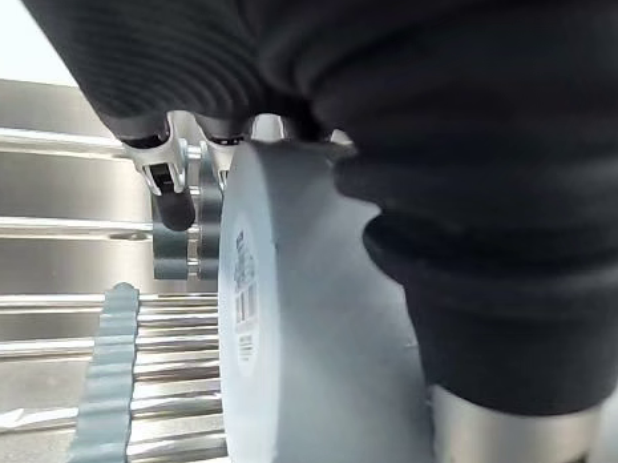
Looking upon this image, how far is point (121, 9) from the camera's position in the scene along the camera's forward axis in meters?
0.067

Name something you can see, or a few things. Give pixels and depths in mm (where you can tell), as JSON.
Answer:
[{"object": "bars", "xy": [11, 229]}, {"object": "cup", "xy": [302, 367], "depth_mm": 73}]

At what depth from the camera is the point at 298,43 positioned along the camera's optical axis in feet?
0.184

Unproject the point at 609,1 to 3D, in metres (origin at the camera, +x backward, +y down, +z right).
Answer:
(-0.043, -0.024, 0.031)

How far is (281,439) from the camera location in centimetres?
7.4

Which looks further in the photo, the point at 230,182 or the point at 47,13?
the point at 230,182

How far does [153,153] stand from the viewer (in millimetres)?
130

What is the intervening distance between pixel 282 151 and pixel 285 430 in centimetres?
5.6

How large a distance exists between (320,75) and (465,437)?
0.062 metres

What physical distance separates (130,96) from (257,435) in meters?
0.077

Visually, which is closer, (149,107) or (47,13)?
(47,13)

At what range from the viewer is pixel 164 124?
0.376ft

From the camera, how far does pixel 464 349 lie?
0.060 m

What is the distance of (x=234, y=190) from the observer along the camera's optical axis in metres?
0.100

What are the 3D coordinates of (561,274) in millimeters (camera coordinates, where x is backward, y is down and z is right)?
(-52, 6, 33)

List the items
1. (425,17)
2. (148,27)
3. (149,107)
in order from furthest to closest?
(149,107)
(148,27)
(425,17)

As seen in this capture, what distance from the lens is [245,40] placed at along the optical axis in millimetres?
68

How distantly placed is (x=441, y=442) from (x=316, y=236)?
0.043 meters
